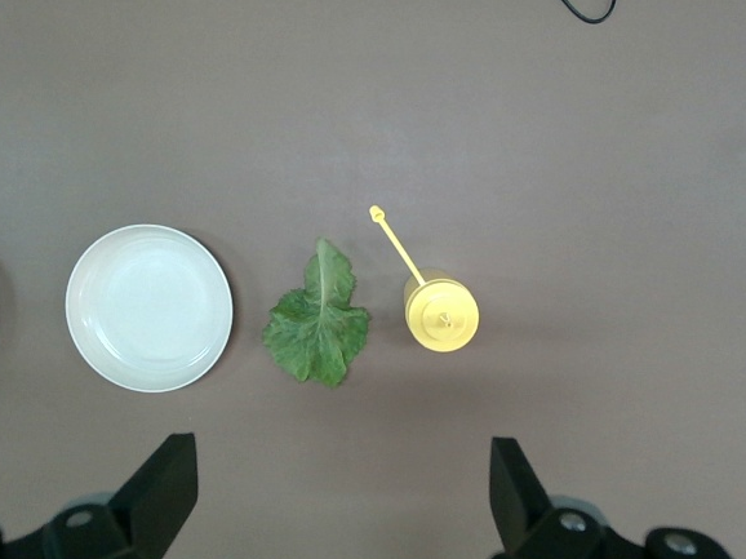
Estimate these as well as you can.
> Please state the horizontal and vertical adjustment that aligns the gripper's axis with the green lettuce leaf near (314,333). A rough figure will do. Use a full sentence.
In the gripper's frame, pointing the fingers straight at the green lettuce leaf near (314,333) calls for a shift of 6 cm left and 7 cm down.
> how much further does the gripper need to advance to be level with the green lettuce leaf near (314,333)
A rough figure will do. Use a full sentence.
The approach depth from the fingertips to the green lettuce leaf near (314,333) is about 42 cm.
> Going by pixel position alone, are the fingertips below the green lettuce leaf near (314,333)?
Yes.
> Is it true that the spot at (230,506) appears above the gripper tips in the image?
No.
